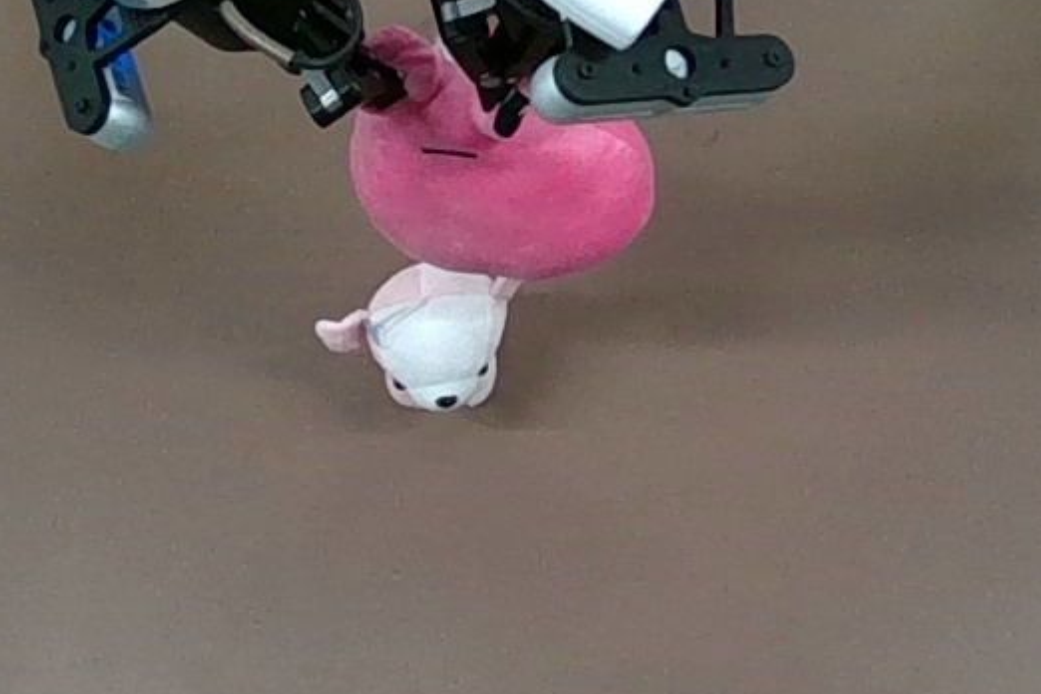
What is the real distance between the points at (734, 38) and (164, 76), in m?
0.802
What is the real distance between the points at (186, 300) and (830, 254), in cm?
56.7
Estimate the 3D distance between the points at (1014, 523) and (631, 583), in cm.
31.5
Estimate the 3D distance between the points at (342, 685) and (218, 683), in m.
0.098
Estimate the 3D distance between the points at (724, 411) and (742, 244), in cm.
15.7
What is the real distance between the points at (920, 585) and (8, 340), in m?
0.796
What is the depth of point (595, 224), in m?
0.791
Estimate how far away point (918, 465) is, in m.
1.080
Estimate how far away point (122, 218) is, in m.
1.180
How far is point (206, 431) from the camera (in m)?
1.111
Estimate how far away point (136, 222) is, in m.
1.179
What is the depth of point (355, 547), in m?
1.075
